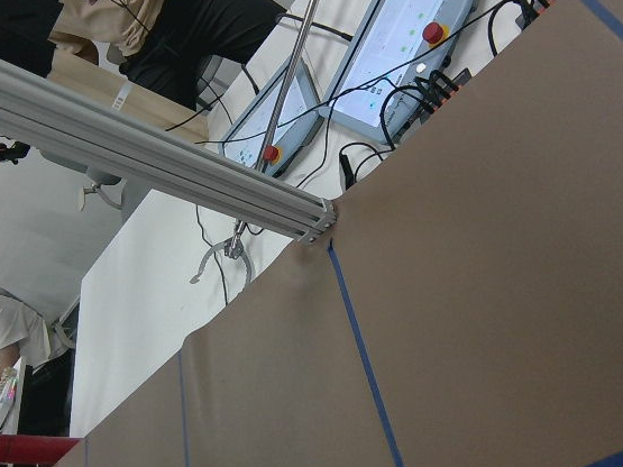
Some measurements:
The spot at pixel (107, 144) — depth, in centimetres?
Estimated at 51.9 centimetres.
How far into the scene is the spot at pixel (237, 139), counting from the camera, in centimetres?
The camera is 115.4 centimetres from the spot at pixel (237, 139).
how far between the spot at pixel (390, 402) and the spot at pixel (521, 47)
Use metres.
Roughly 0.404 metres.
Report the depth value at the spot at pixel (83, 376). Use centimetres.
It's about 154.3 centimetres away.
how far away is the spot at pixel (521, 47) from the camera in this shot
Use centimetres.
I'd say 55.1 centimetres.
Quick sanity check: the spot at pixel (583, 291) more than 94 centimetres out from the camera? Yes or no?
no
